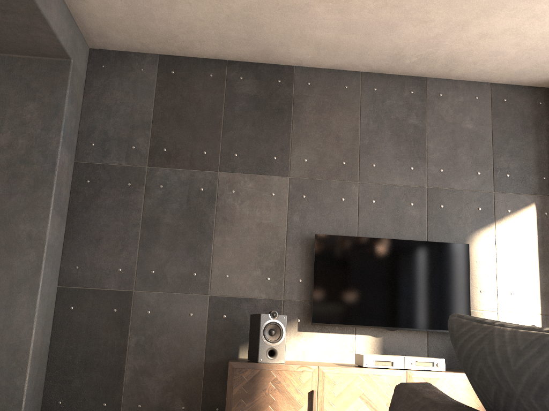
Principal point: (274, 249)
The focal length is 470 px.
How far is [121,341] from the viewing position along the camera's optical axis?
3618 mm

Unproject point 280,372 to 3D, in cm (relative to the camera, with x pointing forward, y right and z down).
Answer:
(315, 4, 82)

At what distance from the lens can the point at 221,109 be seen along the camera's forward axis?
4.00 m

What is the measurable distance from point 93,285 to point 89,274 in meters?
0.09

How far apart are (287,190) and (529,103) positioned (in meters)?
2.33

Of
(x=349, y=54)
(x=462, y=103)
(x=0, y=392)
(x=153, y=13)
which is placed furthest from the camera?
(x=462, y=103)

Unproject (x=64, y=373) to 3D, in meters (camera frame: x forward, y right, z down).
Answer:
(3.55, -1.57, 0.93)

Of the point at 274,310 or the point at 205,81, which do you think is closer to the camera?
the point at 274,310

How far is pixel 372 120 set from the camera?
4.08 metres

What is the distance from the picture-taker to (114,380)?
11.7ft

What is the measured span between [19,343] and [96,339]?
526 mm

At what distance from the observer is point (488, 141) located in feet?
13.5

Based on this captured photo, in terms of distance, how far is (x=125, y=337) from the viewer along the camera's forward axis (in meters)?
3.62

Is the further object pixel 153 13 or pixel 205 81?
pixel 205 81

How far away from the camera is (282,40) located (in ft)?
12.4

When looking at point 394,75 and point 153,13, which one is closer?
point 153,13

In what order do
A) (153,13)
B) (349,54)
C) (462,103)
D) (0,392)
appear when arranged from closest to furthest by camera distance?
1. (0,392)
2. (153,13)
3. (349,54)
4. (462,103)

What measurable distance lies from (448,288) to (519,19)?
2.03 meters

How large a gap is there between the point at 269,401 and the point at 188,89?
8.59ft

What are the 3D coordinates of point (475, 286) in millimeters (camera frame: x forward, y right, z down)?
(3879, 1650, 310)

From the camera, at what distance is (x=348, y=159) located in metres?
4.00

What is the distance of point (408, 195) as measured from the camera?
398 centimetres

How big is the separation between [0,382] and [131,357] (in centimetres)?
87
